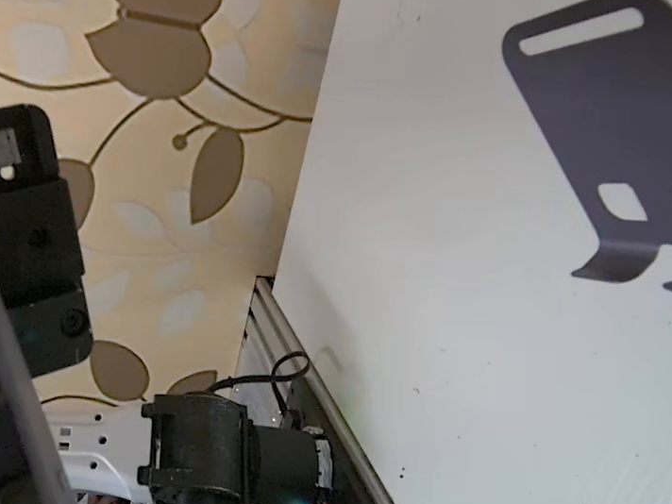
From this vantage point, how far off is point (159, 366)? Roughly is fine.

0.81 meters.

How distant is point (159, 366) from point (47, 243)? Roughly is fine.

0.66 meters.

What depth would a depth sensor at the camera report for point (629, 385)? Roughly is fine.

0.30 meters.

